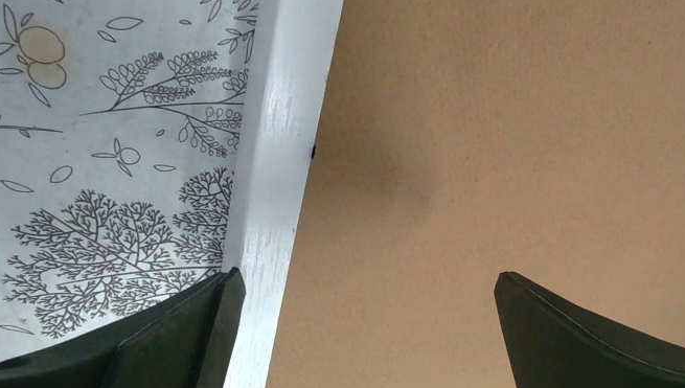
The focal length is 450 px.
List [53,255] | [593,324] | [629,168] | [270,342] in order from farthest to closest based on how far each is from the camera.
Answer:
[629,168] → [270,342] → [53,255] → [593,324]

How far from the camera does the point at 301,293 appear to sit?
0.598 ft

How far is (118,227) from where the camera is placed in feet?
0.51

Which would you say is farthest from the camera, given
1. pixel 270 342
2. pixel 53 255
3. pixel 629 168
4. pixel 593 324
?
pixel 629 168

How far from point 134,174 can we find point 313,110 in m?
0.06

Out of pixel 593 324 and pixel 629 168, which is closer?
pixel 593 324

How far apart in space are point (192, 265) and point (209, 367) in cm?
6.0

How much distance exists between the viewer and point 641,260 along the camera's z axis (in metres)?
0.25

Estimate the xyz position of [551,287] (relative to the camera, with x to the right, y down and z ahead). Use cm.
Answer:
(11.3, 5.0, 23.2)

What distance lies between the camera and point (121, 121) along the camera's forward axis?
14.4cm

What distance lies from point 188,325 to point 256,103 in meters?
0.07

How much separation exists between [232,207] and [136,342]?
82mm

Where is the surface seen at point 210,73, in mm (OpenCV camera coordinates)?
(-41, -38, 148)

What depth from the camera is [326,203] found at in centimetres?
17.1

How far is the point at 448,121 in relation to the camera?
0.569 ft

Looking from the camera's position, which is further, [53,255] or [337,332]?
[337,332]

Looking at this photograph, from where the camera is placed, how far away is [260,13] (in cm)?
14.4

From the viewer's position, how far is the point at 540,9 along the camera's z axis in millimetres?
167

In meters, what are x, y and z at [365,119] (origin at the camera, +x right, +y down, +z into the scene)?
(0.009, -0.026, 0.163)

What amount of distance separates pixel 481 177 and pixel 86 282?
15.6 centimetres

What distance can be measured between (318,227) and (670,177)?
197 mm

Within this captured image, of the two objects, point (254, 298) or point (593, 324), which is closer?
point (593, 324)

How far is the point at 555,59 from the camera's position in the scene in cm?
17.9
